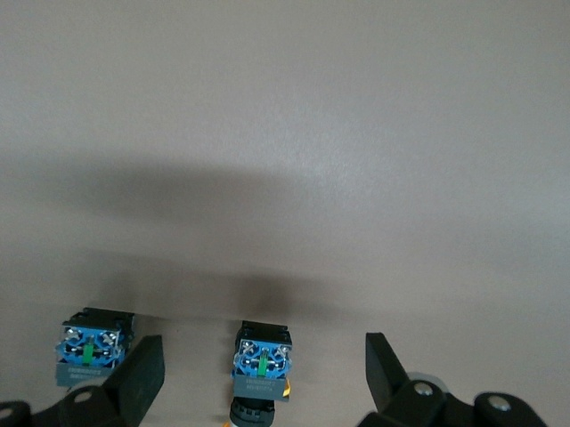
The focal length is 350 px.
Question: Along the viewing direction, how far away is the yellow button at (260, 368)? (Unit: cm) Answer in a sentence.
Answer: The yellow button at (260, 368) has a depth from the camera of 21.6 cm.

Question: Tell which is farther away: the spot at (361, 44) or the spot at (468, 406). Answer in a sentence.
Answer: Of the spot at (361, 44) and the spot at (468, 406), the one farther from the camera is the spot at (361, 44).

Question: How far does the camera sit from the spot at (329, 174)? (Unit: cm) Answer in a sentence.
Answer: Along the camera's viewing axis, the spot at (329, 174) is 23.3 cm out.

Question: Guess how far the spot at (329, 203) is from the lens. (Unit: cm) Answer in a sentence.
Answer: From the lens, the spot at (329, 203) is about 23.6 cm away.

